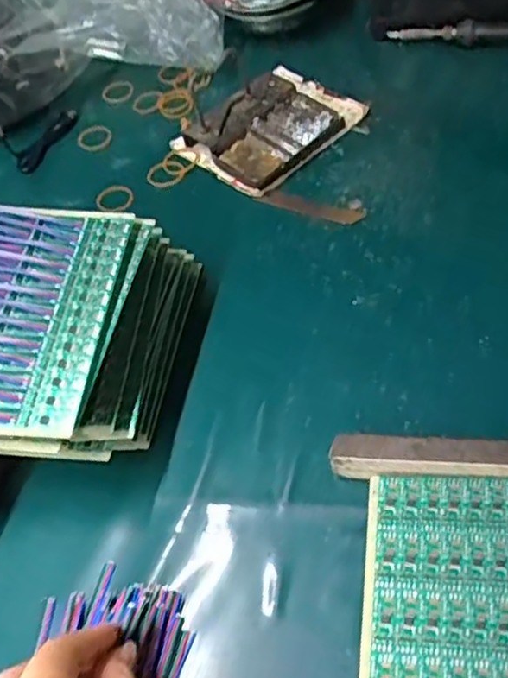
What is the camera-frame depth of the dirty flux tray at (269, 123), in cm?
60.3
